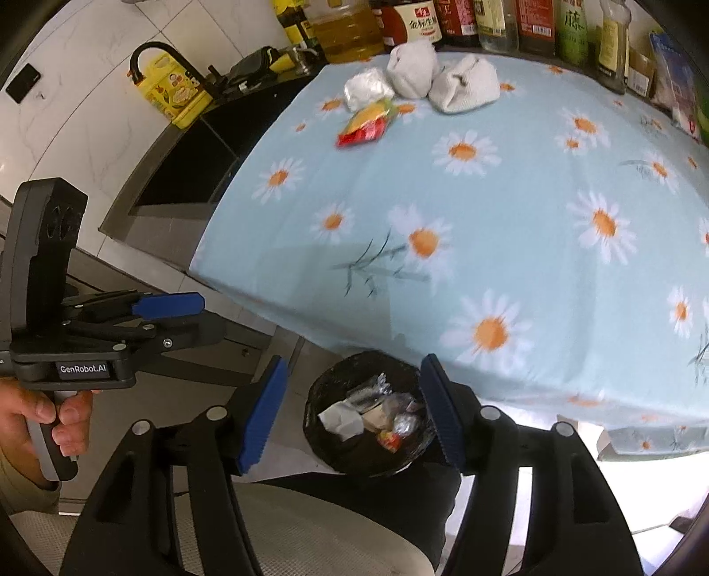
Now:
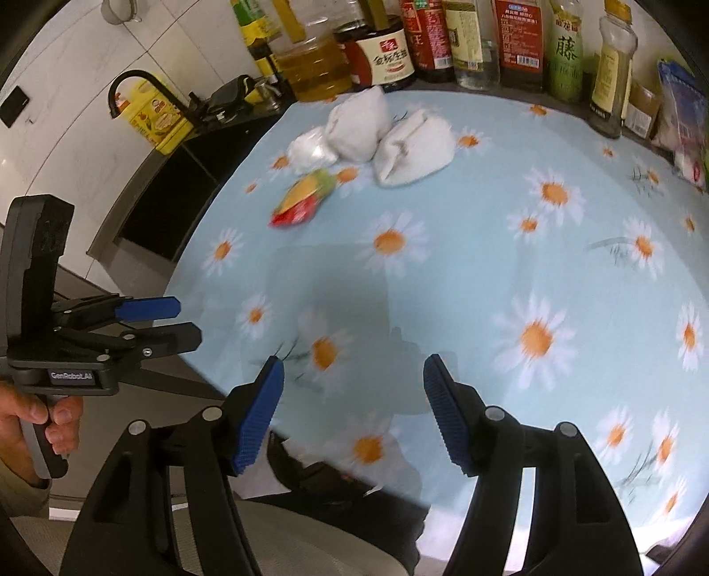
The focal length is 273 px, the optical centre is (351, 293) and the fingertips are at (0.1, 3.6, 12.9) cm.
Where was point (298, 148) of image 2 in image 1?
[356, 85]
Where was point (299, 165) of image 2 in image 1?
[357, 101]
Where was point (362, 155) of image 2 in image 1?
[418, 92]
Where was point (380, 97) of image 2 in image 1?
[430, 45]
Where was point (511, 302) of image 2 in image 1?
[577, 194]
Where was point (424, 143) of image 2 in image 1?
[479, 77]
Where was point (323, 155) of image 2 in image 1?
[382, 90]
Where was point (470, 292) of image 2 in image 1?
[543, 186]
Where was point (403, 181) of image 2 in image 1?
[463, 108]
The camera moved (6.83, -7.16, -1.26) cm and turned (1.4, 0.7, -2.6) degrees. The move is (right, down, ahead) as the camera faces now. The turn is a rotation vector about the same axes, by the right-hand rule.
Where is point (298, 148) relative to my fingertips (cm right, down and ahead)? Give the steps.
Match in image 1: (356, 85)
Lens distortion: too large to triangulate
Estimated depth ≈ 25.3 cm
Right of the camera ≈ -5.5 cm
Down from the camera ≈ -15.3 cm
From the fingertips = (right, down, depth) − fingertips = (-5.5, -15.3, 25.3) − (0.1, 3.6, 12.9) = (-5.6, -18.9, 12.4) cm
Between the fingers? no
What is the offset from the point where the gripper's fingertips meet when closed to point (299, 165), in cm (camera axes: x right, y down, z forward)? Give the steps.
Match in image 1: (357, 101)
Lens distortion: too large to triangulate
Estimated depth ≈ 26.7 cm
Right of the camera ≈ -5.5 cm
Down from the camera ≈ -13.8 cm
From the fingertips = (right, down, depth) − fingertips = (-5.5, -13.8, 26.7) − (0.1, 3.6, 12.9) = (-5.6, -17.4, 13.8) cm
Between the fingers? no
